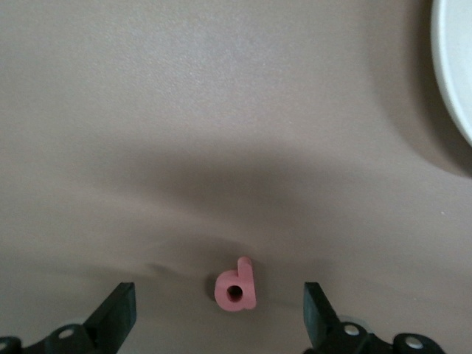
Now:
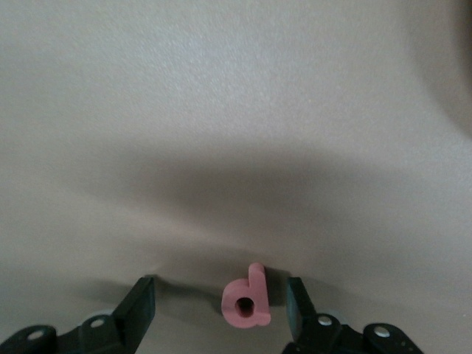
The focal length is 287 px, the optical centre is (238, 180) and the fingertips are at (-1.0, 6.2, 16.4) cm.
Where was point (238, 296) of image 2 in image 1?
[229, 285]
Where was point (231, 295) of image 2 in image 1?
[222, 284]
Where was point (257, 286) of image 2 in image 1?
[245, 276]
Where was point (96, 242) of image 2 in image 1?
[98, 231]
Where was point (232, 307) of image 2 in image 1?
[224, 294]
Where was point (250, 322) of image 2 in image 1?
[238, 306]
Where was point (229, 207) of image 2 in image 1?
[221, 203]
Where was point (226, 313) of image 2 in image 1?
[218, 298]
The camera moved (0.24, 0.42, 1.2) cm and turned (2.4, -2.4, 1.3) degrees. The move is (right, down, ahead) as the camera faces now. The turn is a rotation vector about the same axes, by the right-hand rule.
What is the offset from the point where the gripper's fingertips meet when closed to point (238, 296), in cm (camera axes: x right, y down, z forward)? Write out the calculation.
In image 1: (229, 285)
Lens distortion: small
Corrected for the turn = (229, 285) rotated by (-2.4, 2.4, -1.3) degrees = (244, 299)
Shift in x = 244 - 238 = 6 px, too small to triangulate
Depth ~ 14.7 cm
Right of the camera = (x - centre x) * depth / focal length = (238 - 238) * 14.7 / 287 = 0.0 cm
Down from the camera = (y - centre y) * depth / focal length = (296 - 180) * 14.7 / 287 = 5.9 cm
Offset = (right, down, depth) - fingertips = (0.0, 5.9, 14.7) - (-1.0, 6.2, 16.4) = (1.0, -0.3, -1.7) cm
Between the fingers? yes
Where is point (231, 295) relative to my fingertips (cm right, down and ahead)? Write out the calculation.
In image 1: (222, 284)
Lens distortion: small
Corrected for the turn = (222, 284) rotated by (-2.4, 2.4, -1.3) degrees = (236, 298)
Shift in x = 236 - 231 = 5 px, too small to triangulate
Depth ~ 14.7 cm
Right of the camera = (x - centre x) * depth / focal length = (231 - 238) * 14.7 / 287 = -0.4 cm
Down from the camera = (y - centre y) * depth / focal length = (295 - 180) * 14.7 / 287 = 5.9 cm
Offset = (right, down, depth) - fingertips = (-0.4, 5.9, 14.7) - (-1.0, 6.2, 16.4) = (0.6, -0.3, -1.7) cm
Between the fingers? yes
